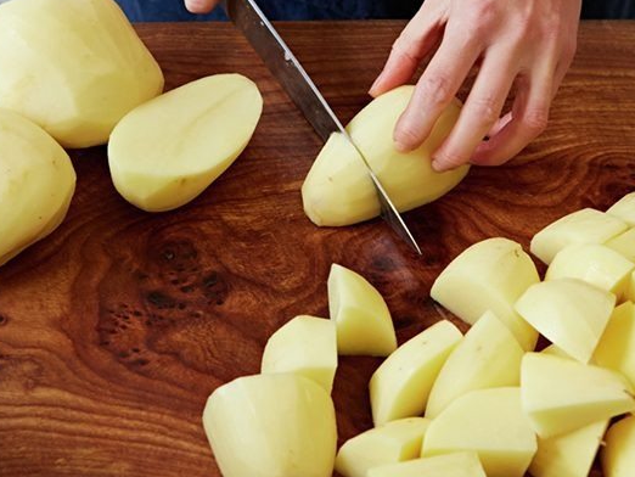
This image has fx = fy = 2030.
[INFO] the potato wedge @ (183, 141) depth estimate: 100.3cm.
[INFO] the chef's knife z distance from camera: 102.5cm.
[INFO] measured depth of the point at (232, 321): 96.4cm.
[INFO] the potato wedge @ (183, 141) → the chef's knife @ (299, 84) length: 6.8cm.
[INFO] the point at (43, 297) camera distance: 97.1cm.
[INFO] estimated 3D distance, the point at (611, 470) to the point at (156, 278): 23.8cm.
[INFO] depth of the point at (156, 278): 98.2cm.
